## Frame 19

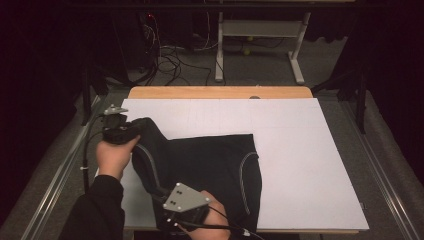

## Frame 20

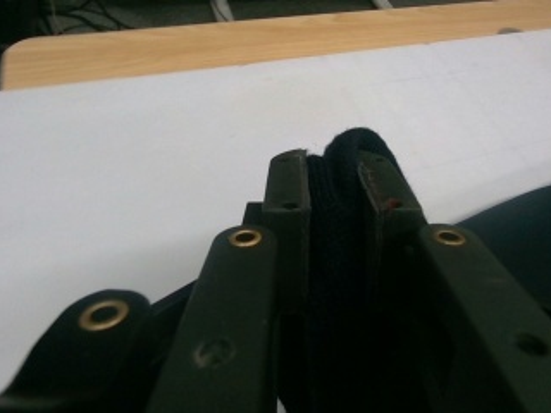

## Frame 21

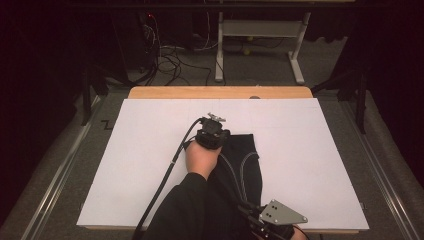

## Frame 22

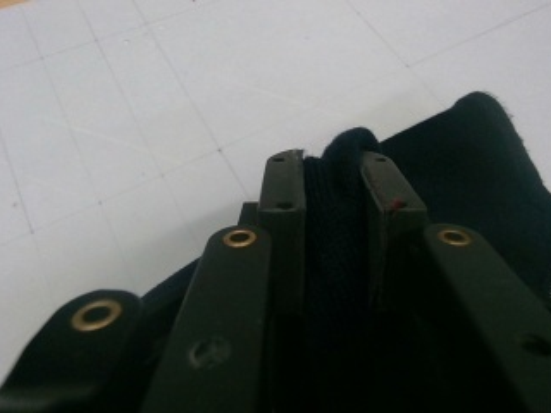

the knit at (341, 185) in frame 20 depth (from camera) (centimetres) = 10.1
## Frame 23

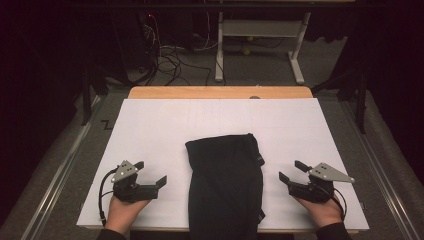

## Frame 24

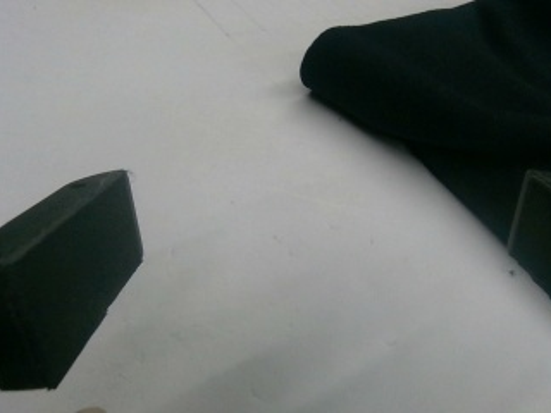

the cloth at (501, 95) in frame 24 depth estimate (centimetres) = 19.6
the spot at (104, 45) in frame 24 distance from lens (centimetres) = 24.5
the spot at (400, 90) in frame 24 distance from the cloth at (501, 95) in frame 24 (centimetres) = 6.3
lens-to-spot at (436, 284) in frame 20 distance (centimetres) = 6.5
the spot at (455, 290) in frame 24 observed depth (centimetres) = 14.8
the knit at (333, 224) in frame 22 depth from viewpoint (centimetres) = 9.6
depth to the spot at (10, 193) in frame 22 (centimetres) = 18.3
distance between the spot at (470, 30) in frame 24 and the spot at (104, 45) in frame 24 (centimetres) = 23.9
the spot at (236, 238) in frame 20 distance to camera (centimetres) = 8.0
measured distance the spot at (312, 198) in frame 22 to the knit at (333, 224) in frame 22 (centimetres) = 1.0
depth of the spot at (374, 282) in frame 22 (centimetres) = 8.9
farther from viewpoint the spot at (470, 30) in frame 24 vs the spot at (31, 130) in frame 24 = spot at (470, 30) in frame 24
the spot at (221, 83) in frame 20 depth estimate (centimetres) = 32.6
